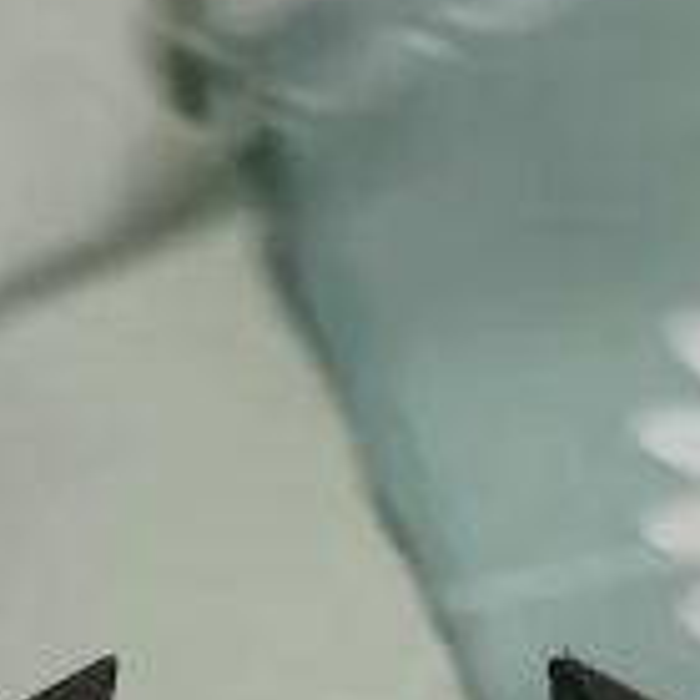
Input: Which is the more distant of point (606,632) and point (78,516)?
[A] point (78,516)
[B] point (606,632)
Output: [A]
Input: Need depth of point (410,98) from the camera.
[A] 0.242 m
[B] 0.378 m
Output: [A]
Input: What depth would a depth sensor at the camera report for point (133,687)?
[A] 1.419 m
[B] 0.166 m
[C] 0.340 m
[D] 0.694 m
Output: [C]
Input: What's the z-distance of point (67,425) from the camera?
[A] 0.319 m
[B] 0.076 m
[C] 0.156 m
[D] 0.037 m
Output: [A]
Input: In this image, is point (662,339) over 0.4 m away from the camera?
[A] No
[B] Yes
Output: [A]
